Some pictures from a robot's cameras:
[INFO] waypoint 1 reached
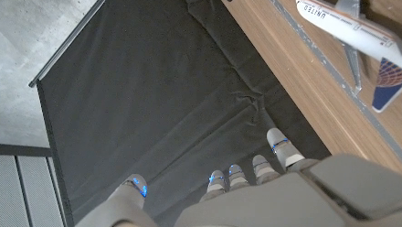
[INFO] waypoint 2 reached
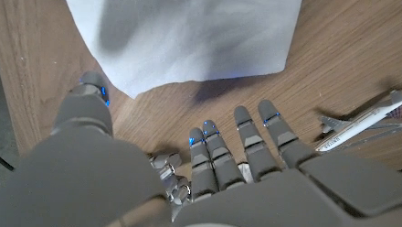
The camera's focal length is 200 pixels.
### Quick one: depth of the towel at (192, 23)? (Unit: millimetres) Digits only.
153

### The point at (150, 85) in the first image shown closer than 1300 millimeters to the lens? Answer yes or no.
Yes.

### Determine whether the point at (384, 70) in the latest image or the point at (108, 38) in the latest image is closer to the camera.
point at (108, 38) in the latest image

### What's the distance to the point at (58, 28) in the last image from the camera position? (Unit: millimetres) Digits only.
162

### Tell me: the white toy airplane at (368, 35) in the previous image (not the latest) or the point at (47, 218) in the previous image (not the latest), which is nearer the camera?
white toy airplane at (368, 35) in the previous image (not the latest)

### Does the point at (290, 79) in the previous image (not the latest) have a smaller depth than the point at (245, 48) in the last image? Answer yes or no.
No.

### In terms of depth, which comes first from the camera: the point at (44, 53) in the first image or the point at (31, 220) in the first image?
point at (44, 53) in the first image

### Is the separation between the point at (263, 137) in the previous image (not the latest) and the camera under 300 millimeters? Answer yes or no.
No.

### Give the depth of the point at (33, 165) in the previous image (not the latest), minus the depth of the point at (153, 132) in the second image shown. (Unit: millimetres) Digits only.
1140

